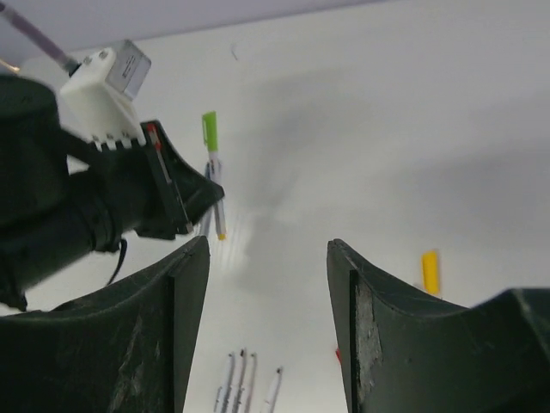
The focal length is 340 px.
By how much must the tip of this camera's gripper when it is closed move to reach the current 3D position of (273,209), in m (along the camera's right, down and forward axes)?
(-0.006, -0.010, 0.265)

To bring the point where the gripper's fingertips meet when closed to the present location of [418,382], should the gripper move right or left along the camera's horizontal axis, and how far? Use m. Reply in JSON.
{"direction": "right", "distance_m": 0.027}

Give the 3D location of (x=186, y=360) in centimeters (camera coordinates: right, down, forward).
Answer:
(-3.3, 5.4, 11.6)

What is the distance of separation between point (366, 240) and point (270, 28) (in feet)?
1.189

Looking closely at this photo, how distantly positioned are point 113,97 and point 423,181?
31.5cm

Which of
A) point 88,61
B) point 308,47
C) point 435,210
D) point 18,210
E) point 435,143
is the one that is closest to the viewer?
point 18,210

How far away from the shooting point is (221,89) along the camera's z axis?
0.504m

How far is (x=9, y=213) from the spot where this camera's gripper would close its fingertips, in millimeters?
139

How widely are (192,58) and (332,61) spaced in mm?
232

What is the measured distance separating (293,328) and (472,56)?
0.389 m

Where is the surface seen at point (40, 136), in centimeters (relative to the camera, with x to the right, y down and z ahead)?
(-11.6, -3.3, 16.1)

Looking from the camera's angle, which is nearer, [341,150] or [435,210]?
[435,210]

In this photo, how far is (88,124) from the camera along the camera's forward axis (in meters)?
0.254

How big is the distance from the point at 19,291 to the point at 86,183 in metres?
0.077

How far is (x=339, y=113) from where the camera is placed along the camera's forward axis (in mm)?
436

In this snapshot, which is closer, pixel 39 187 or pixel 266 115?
pixel 39 187

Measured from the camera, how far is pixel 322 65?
469mm

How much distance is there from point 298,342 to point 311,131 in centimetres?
25.5

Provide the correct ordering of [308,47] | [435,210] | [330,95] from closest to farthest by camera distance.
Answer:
[435,210], [330,95], [308,47]

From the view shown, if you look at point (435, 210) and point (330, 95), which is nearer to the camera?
point (435, 210)

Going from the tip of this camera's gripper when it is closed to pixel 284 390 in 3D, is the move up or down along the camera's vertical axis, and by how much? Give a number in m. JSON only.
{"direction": "down", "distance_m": 0.173}

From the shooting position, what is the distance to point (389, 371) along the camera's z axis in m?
0.066

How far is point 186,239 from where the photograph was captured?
43.5 cm

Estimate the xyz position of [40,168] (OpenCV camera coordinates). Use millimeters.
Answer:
(-121, -18, 168)

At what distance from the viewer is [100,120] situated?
0.250 metres

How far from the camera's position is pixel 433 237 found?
1.160 ft

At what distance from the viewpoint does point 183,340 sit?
4.37 inches
